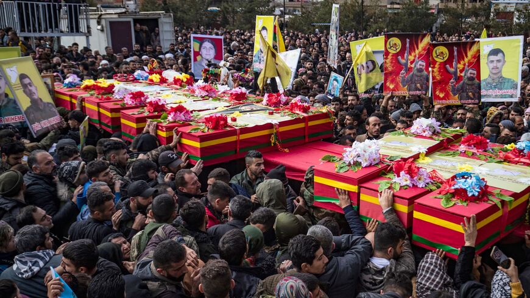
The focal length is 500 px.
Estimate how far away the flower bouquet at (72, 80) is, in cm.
1043.8
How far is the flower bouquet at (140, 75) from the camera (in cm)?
1136.7
